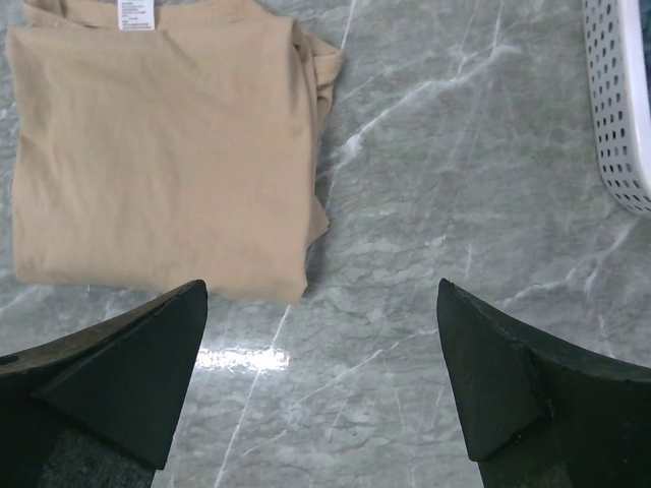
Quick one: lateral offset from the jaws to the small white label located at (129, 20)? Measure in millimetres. 168 mm to the left
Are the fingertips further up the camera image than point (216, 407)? yes
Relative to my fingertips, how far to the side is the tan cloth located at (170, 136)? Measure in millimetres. 126 mm to the left
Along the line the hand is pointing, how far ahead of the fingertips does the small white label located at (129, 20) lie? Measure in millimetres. 273 mm
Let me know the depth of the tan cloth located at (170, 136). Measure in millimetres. 316 mm
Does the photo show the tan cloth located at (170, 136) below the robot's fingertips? no
